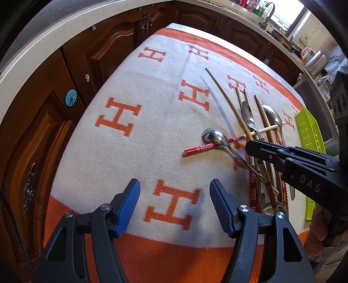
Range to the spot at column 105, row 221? The spot at column 105, row 221 sits 6.2 centimeters from the camera.
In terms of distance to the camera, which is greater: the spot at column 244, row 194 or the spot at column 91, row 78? For the spot at column 244, row 194 versus the spot at column 91, row 78, the deeper object is the spot at column 91, row 78.
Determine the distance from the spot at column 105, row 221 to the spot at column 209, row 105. The direct distance between the spot at column 105, row 221 and the spot at column 209, row 105 works out to 18.1 centimeters.
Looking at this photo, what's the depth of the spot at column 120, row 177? The camera sees the spot at column 120, row 177 at a depth of 12.2 centimeters.
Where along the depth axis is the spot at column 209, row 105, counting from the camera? Along the camera's viewing axis, the spot at column 209, row 105 is 17.9 centimeters out.
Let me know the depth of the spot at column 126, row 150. Along the camera's viewing axis, the spot at column 126, row 150 is 13.3 centimeters out.
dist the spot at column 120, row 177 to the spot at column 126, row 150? The spot at column 126, row 150 lies at a distance from the spot at column 120, row 177 of about 2.9 centimeters.
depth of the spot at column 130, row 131 In camera coordinates, the spot at column 130, row 131 has a depth of 14.1 centimeters.
